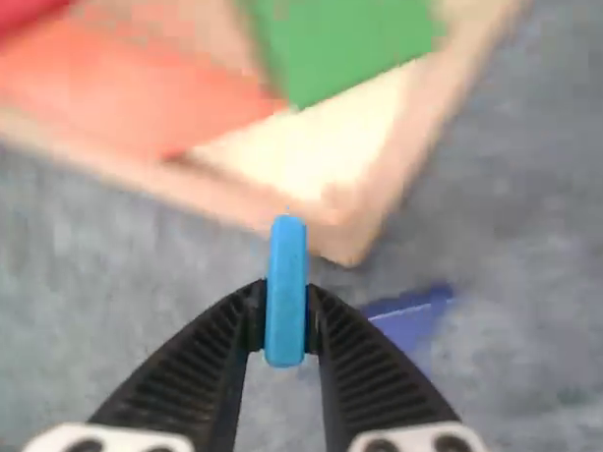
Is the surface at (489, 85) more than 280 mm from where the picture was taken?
no

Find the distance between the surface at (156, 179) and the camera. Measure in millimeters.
approx. 120 mm

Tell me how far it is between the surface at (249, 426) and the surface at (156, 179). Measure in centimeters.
approx. 11.0 cm

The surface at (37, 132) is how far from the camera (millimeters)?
approx. 114 mm

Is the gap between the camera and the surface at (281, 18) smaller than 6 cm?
no

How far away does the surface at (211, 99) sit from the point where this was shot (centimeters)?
approx. 10.8 cm

